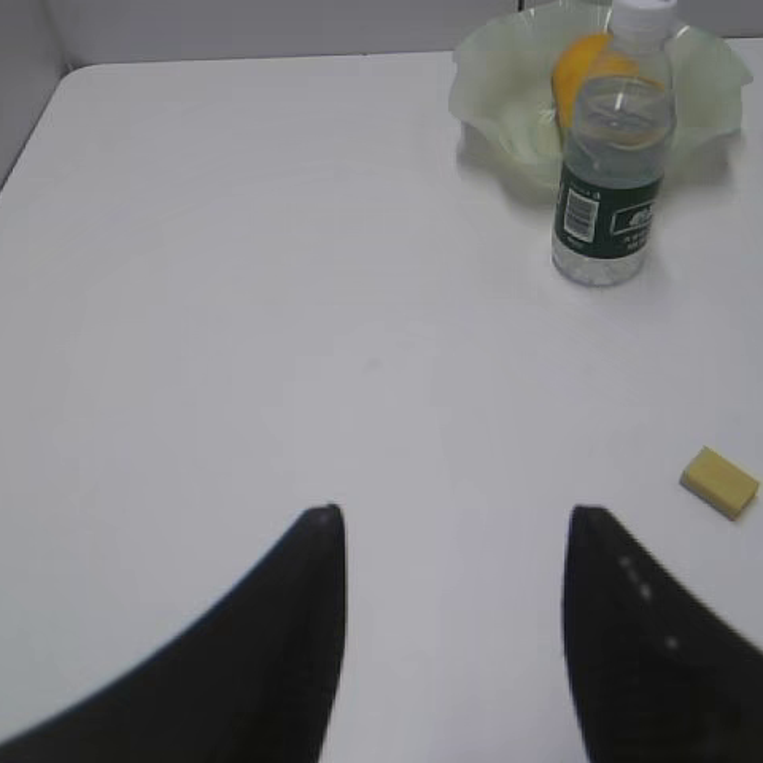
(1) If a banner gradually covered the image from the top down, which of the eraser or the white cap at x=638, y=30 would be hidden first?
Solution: the white cap
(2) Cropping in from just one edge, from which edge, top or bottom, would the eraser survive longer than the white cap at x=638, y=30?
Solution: top
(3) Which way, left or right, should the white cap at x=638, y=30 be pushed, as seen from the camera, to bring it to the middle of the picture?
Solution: left
